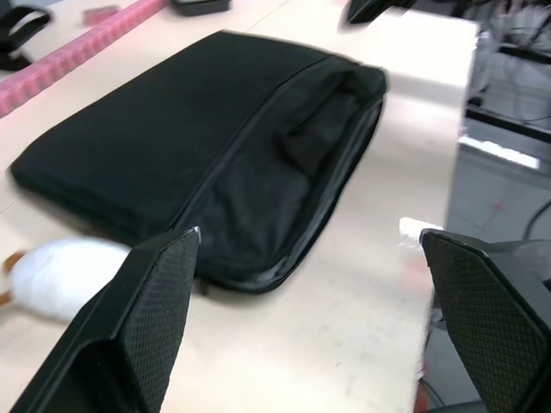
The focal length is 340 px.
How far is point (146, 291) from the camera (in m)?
0.07
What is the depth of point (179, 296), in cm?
8.4
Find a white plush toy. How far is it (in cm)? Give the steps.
Pixel: (54, 277)
Endpoints: (51, 316), (71, 238)
Size in pixels = √((71 - 51)² + (316 - 238)²) = 81 px
True size ≈ 5.7 cm
Distance = focal length × true size / size in pixels = 340 × 5.7 / 81 = 23.9 cm
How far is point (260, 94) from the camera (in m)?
0.37
